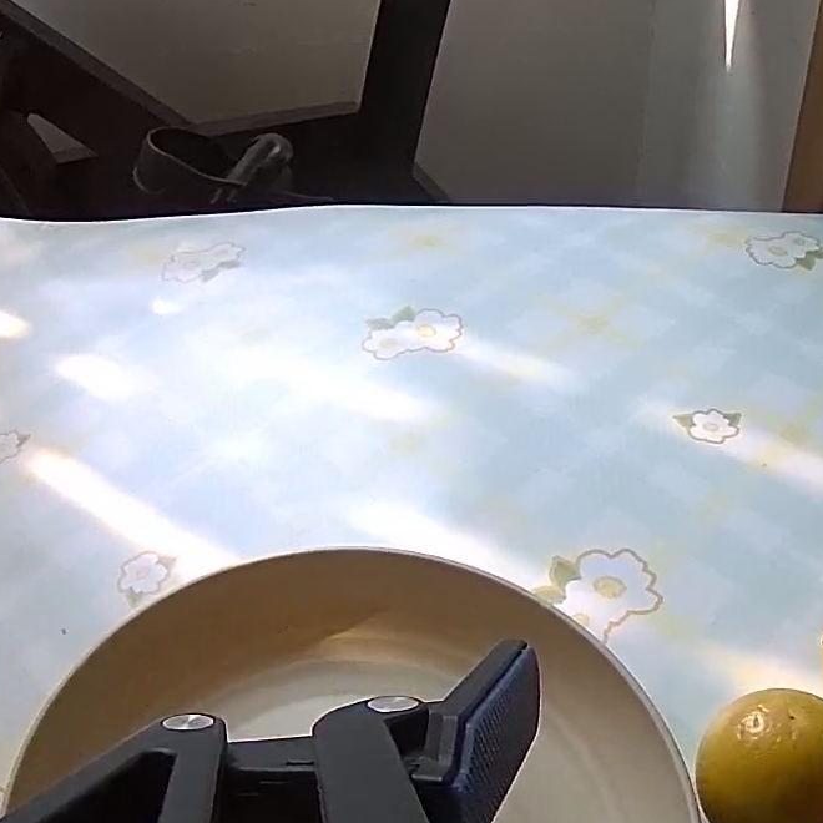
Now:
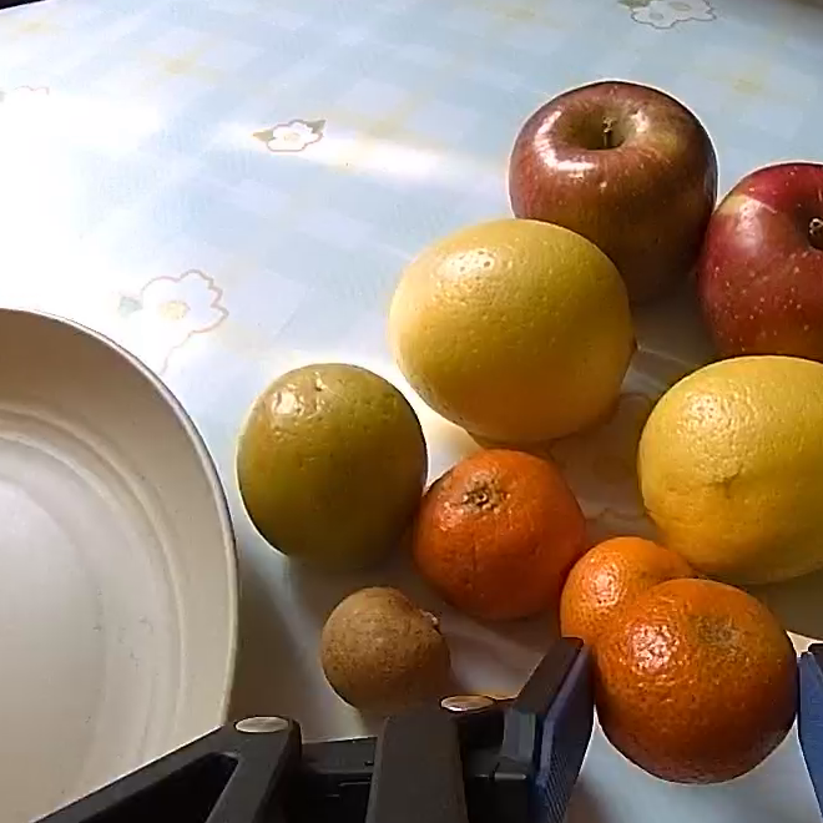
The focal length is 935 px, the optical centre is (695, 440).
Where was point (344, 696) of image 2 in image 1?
out of view
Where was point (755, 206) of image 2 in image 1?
out of view
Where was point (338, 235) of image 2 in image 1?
[760, 537]
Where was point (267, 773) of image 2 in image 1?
on the gripper
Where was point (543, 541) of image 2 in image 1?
out of view
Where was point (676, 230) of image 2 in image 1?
out of view
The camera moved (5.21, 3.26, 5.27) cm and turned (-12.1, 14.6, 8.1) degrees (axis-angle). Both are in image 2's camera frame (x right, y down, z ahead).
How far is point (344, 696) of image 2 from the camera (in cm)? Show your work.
Match in image 1: out of view, so can't triangulate
Depth by eye ≈ 18.2 cm
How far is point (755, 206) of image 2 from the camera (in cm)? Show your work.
Match in image 1: out of view, so can't triangulate
Depth by eye ≈ 24.2 cm
